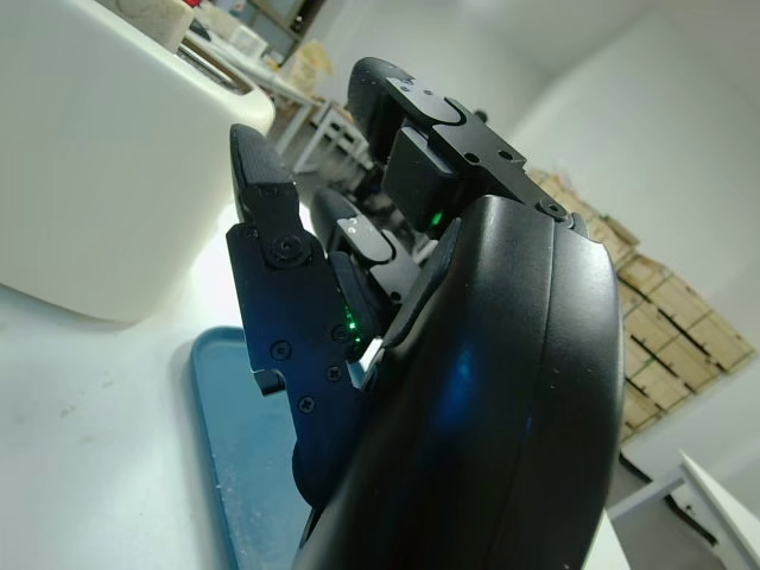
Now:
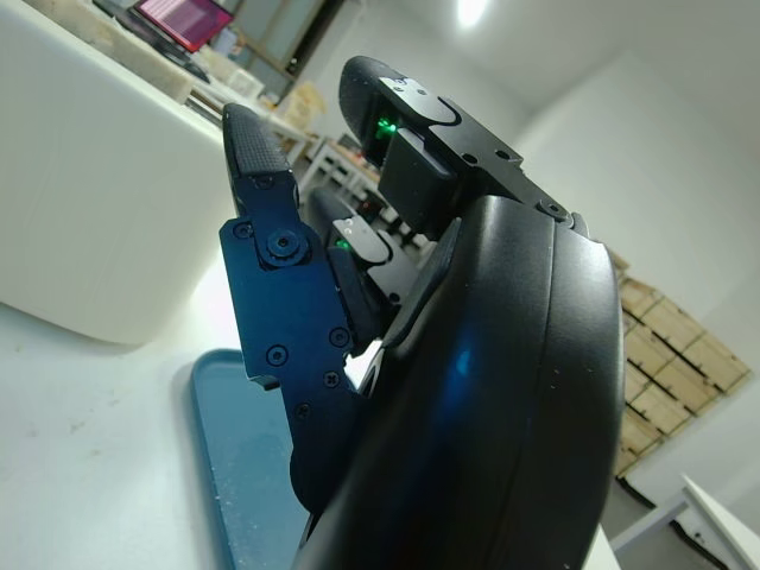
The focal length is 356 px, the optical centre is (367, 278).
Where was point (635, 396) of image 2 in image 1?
[636, 372]
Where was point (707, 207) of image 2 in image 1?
[724, 183]
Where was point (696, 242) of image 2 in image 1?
[710, 220]
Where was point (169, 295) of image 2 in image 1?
[164, 270]
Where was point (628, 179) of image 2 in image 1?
[646, 152]
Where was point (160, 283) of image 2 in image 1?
[155, 257]
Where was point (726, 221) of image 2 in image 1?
[742, 198]
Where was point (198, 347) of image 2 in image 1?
[198, 324]
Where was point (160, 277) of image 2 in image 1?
[154, 251]
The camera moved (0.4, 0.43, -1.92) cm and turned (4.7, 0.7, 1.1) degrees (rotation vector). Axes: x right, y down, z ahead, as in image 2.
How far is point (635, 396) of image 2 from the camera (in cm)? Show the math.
Match in image 1: (636, 372)
Lens distortion: small
Corrected for the turn = (636, 372) rotated by (-4.7, -0.7, -1.1) degrees = (638, 398)
Shift in x = 638 - 635 = 3 px, too small to triangulate
Estimated depth ≈ 313.5 cm
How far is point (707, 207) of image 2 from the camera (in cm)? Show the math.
Match in image 1: (724, 183)
Lens distortion: too large to triangulate
Estimated depth ≈ 325.2 cm
